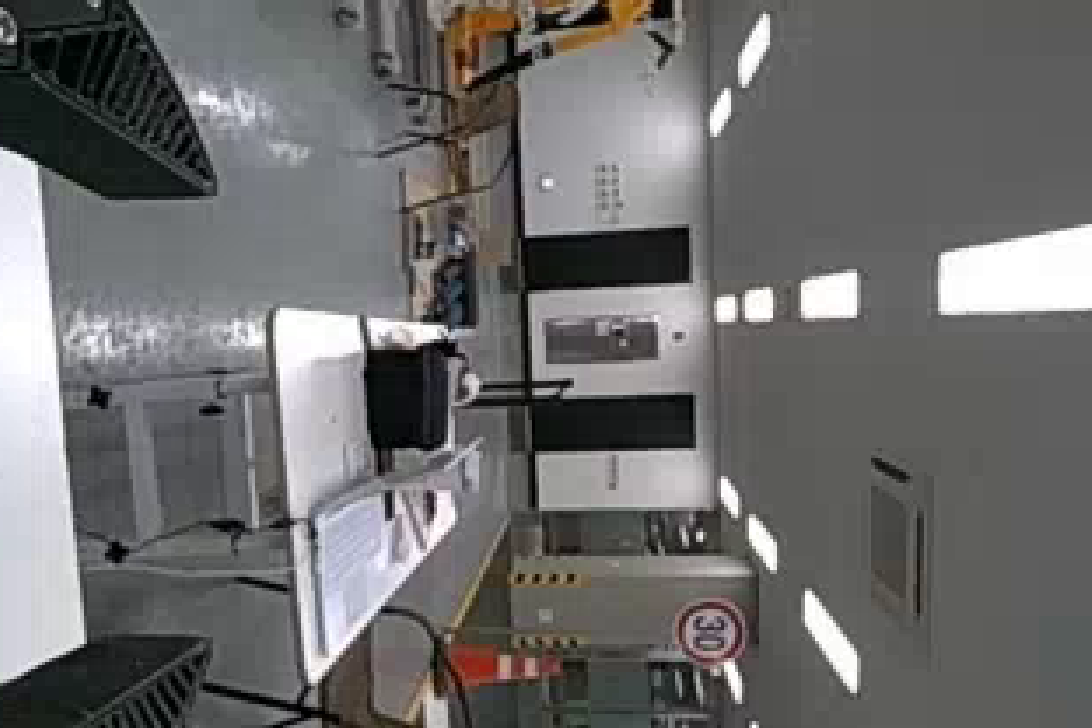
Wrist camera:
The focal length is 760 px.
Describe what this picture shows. It is a sideways view of a large indoor workspace with a white table holding a black box-like object and papers, a traffic cone and a round sign behind it, bright ceiling lights, and dark gripper fingers at the edge.
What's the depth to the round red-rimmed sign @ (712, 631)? 4.88 m.
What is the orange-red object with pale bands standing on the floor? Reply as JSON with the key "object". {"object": "traffic cone"}
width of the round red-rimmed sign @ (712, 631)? 0.45 m.
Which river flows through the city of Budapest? The Danube
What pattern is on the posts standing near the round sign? The posts have black and yellow stripes.
